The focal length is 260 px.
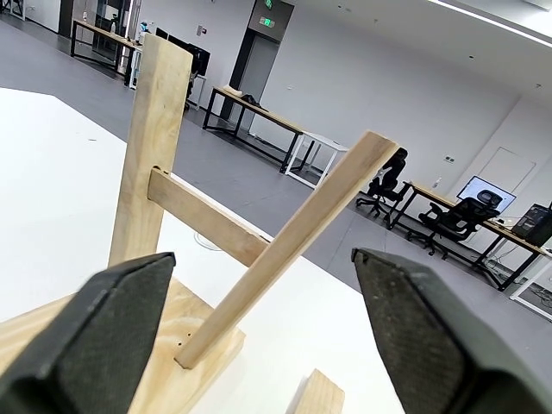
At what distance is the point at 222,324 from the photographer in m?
0.18

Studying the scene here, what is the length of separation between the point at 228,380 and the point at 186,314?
0.231 feet

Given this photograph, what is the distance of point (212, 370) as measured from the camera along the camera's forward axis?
8.48 inches

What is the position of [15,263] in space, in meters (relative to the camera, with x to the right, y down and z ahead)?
(-0.244, 0.033, 0.247)

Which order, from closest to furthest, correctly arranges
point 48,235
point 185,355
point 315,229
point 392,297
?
point 392,297, point 315,229, point 185,355, point 48,235

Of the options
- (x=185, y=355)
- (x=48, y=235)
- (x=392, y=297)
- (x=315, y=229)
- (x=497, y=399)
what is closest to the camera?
(x=497, y=399)

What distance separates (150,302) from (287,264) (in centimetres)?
9.1

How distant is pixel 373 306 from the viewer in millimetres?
85

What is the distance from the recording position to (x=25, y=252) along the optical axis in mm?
261

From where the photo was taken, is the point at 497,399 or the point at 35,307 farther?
the point at 35,307

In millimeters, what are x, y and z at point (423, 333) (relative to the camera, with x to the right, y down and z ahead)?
(35, 24, 60)

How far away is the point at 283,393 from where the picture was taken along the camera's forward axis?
242 millimetres

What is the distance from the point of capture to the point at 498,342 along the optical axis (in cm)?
5.2

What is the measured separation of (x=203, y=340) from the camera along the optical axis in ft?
0.63

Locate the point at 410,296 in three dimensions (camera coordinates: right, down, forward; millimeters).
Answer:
(34, 17, 65)

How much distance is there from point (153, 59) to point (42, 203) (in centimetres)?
28.2

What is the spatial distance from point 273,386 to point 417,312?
0.732 ft

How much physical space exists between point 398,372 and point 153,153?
7.54 inches

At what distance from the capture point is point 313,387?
0.25 meters

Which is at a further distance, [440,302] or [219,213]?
[219,213]

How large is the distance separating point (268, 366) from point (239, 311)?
0.12m

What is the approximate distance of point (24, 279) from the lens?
9.30 inches
